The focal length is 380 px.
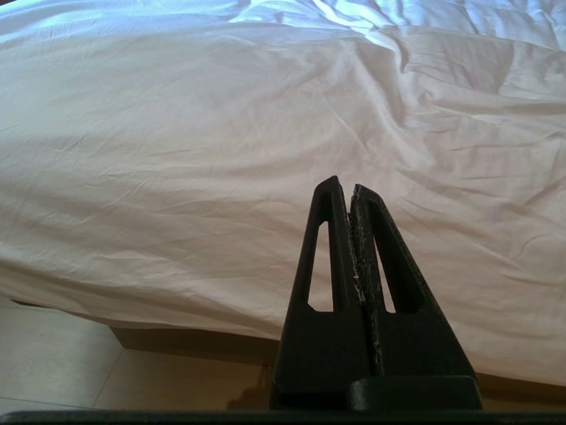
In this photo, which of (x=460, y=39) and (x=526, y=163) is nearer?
(x=526, y=163)

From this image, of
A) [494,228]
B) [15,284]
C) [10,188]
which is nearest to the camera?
[494,228]

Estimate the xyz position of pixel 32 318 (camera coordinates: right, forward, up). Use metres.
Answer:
(-0.580, 0.955, -0.247)

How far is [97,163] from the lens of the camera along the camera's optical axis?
43.1 centimetres

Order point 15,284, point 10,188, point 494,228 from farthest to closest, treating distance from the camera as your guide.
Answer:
point 15,284
point 10,188
point 494,228

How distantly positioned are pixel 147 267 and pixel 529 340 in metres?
0.426

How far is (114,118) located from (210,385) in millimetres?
581

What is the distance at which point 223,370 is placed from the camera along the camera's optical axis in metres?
0.818

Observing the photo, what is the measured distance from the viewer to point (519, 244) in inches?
13.93

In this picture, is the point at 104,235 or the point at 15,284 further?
the point at 15,284

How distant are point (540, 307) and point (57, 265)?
54.1 centimetres

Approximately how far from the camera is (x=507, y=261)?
35.4 cm

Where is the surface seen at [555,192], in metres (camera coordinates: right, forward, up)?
(0.277, 0.367, 0.020)

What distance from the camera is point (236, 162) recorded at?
1.305ft

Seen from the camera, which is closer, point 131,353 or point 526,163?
point 526,163

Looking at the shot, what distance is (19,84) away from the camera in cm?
49.4

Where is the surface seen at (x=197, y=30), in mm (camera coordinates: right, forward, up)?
(-130, 613, 280)

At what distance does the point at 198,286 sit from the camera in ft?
1.503

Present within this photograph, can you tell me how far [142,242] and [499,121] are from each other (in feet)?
1.408

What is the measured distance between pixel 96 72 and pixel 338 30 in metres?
0.377

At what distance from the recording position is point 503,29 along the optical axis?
681 mm

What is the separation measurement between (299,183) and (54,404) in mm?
768

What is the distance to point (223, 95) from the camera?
46.3 centimetres
